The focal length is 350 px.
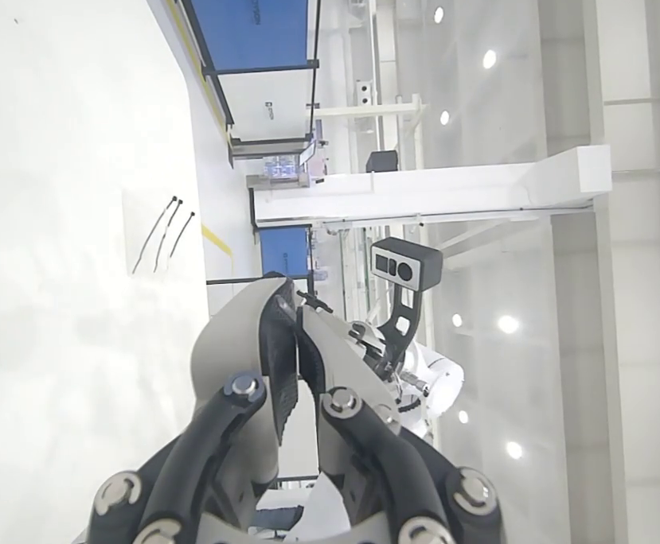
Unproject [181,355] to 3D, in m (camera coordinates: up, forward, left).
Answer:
(-0.115, 0.454, 0.203)

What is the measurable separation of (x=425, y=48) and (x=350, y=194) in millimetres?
2453

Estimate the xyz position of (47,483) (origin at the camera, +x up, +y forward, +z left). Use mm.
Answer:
(-143, 212, 192)

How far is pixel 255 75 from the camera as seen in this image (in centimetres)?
235.4

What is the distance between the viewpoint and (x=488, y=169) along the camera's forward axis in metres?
3.581

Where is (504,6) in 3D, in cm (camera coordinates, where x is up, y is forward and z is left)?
(259.0, 388.4, -166.1)

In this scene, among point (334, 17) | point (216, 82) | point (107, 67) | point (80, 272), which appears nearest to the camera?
point (80, 272)

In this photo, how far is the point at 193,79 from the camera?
6.958 ft

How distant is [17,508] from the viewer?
18.8 centimetres

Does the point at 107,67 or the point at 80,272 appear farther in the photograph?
the point at 107,67

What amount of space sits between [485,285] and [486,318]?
0.384m

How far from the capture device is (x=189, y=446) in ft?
0.231

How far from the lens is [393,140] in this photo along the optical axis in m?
4.658

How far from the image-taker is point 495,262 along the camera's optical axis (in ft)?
13.717

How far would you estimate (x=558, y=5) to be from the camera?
3.598 m

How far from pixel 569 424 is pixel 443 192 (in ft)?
7.873

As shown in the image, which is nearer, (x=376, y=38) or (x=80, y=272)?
(x=80, y=272)

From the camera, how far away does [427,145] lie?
4.670 m

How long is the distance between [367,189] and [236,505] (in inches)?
144.97

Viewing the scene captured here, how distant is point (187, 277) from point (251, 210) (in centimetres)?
326.1

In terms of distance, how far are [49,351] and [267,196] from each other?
348.6 centimetres

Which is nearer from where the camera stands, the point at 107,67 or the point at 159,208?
the point at 107,67

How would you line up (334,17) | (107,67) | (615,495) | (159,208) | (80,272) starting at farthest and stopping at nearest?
(334,17) → (615,495) → (159,208) → (107,67) → (80,272)
